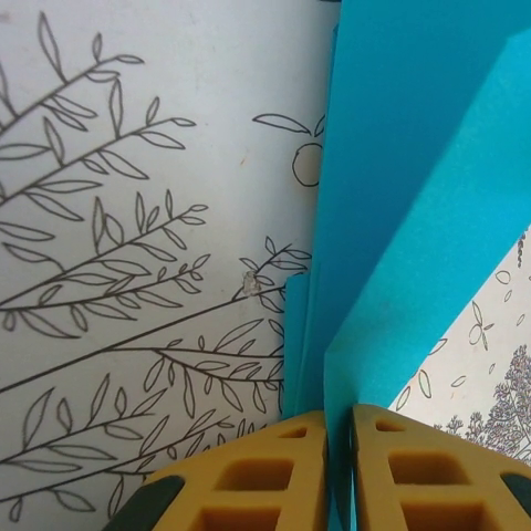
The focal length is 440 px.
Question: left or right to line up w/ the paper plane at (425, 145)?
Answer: right

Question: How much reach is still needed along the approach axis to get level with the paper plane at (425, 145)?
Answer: 5 millimeters

